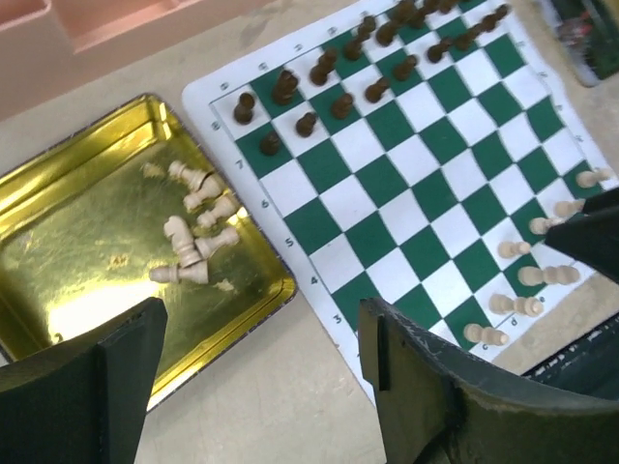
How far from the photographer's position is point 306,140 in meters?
0.351

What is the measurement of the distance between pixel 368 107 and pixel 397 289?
16.0 centimetres

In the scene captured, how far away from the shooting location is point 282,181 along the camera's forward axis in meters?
0.341

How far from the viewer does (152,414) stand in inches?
11.69

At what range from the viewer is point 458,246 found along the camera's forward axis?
376 millimetres

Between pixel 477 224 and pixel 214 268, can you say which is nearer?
pixel 214 268

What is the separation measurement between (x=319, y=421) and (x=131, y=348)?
0.848 feet

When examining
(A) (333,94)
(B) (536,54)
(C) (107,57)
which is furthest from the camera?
(B) (536,54)

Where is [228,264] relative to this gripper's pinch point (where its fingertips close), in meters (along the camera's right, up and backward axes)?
(-0.047, 0.001, -0.172)

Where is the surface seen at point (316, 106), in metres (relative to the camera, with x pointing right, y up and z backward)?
(0.006, 0.107, -0.357)

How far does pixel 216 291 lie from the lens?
31.4 centimetres

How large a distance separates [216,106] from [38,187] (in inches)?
5.69

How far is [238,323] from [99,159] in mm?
160

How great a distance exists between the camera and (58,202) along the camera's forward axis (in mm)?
294

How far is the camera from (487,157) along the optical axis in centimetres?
39.4

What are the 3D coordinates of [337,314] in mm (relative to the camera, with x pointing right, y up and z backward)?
(22, -67, -340)

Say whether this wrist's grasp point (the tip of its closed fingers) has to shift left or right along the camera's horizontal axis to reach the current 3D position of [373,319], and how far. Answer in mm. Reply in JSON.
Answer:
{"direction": "right", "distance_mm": 35}

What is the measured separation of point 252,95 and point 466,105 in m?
0.200

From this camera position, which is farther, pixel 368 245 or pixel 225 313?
pixel 368 245

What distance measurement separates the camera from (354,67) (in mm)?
371

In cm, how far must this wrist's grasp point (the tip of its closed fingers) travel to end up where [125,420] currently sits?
5.9

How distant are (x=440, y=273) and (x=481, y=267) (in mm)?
41

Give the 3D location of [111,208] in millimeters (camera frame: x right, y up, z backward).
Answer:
(-148, 18, -303)

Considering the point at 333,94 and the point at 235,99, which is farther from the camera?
the point at 333,94

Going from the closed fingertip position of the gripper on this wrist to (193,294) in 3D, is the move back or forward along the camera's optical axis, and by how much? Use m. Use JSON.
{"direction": "forward", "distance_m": 0.162}

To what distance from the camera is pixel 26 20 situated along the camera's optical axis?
0.741 ft

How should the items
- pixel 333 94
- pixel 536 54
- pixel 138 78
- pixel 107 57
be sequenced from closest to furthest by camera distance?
pixel 107 57 < pixel 138 78 < pixel 333 94 < pixel 536 54
